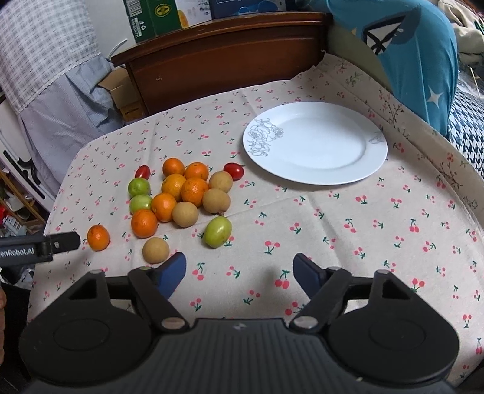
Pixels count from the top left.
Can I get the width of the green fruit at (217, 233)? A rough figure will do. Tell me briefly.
The green fruit at (217, 233) is roughly 3 centimetres across.

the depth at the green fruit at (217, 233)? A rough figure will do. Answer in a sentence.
Relative to the camera, the green fruit at (217, 233) sits at a depth of 21 centimetres.

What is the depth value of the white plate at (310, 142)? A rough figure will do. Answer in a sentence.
The white plate at (310, 142) has a depth from the camera of 29 centimetres.

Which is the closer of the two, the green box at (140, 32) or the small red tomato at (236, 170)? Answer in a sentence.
Of the green box at (140, 32) and the small red tomato at (236, 170), nearest the camera position is the small red tomato.

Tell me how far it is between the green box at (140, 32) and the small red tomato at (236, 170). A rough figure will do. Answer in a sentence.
Taking depth into account, the green box at (140, 32) and the small red tomato at (236, 170) are 39 centimetres apart.

